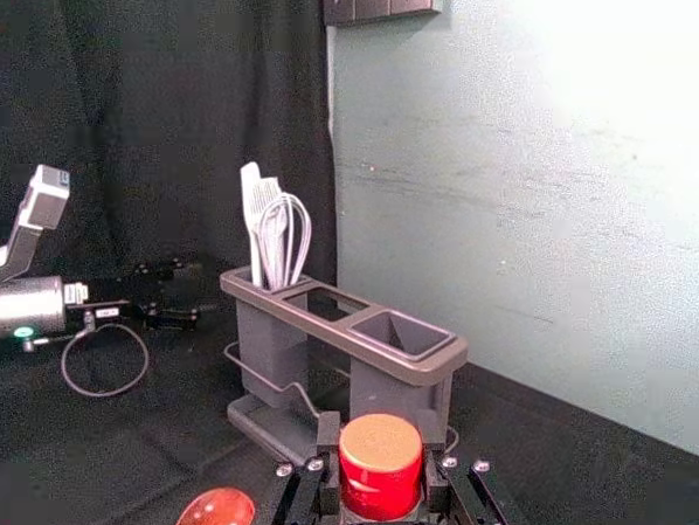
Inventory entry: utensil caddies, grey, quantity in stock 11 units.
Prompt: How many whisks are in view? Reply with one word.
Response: One

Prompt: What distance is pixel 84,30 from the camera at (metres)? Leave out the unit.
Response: 0.766

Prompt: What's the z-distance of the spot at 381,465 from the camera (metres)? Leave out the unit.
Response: 0.132

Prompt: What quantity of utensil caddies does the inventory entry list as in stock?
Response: The entry lists 11 units in stock.

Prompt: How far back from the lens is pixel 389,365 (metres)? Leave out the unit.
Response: 0.302

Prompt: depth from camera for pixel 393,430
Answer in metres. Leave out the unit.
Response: 0.144

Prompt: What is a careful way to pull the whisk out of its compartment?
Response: Grip it gently and lift straight up.

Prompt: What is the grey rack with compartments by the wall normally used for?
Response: Holding kitchen utensils.

